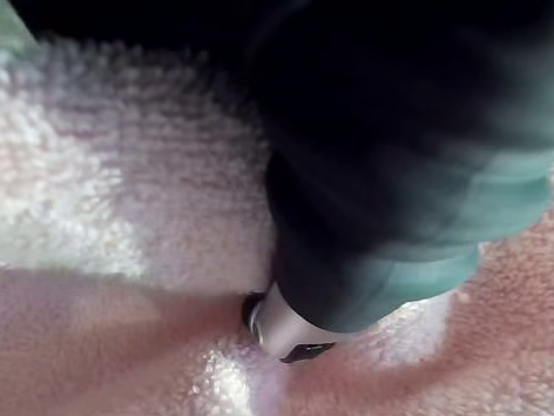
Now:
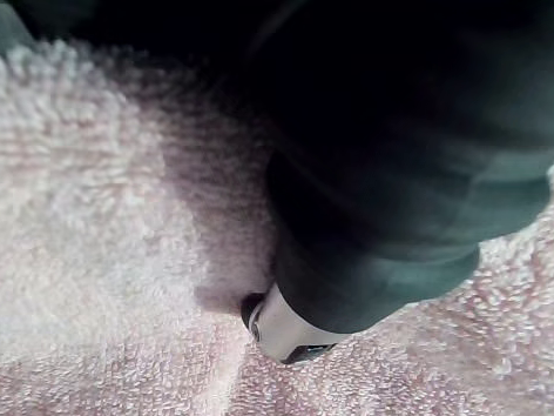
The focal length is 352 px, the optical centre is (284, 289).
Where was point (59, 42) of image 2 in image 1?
moved
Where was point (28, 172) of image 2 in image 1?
moved
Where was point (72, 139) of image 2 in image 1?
moved
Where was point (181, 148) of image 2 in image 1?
moved
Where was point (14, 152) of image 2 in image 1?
moved
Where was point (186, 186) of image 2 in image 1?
moved
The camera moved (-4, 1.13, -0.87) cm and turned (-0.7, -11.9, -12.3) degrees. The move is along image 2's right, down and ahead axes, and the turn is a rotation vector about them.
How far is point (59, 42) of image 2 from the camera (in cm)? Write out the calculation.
Same point in image 1: it moved, so can't triangulate
Depth ≈ 7.2 cm
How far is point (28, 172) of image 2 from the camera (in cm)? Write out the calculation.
Same point in image 1: it moved, so can't triangulate
Depth ≈ 8.4 cm
